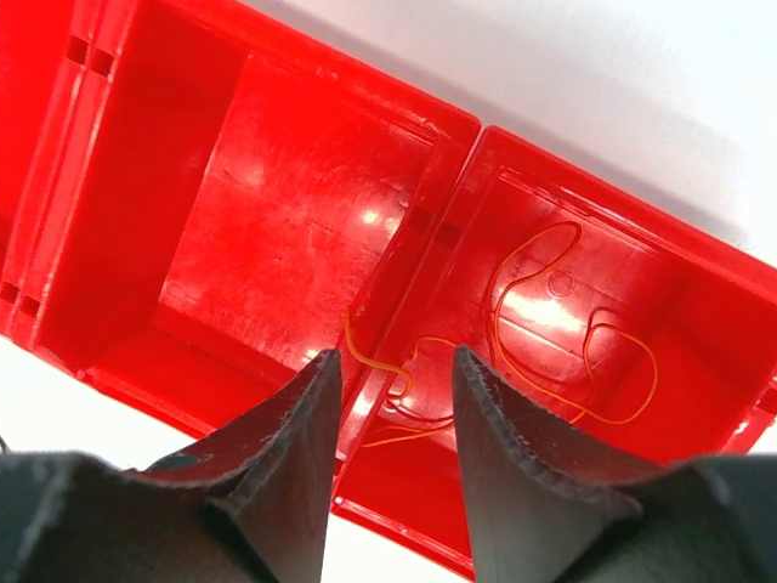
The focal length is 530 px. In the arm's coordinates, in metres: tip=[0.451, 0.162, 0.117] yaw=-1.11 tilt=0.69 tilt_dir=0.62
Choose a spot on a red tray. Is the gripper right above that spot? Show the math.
Red tray: at (175, 193)
Going straight down, the gripper lands at: (404, 339)
Error right in the image: about -0.109 m
Error up in the image: about 0.046 m
Image right, in the arm's axes = (cos(yaw), sin(yaw)) = (cos(-1.11), sin(-1.11)) = (0.445, -0.896)
Image up, in the arm's axes = (-sin(yaw), cos(yaw)) = (0.896, 0.445)
Move = error right * image right + error up * image up = -0.109 * (0.445, -0.896) + 0.046 * (0.896, 0.445) = (-0.007, 0.118) m
New position = tip + move = (0.451, 0.162) + (-0.007, 0.118) = (0.444, 0.280) m
Length of the move = sqrt((-0.007)^2 + 0.118^2) = 0.118 m
Lined up (within 0.02 m)? 0.118 >= 0.02, so no
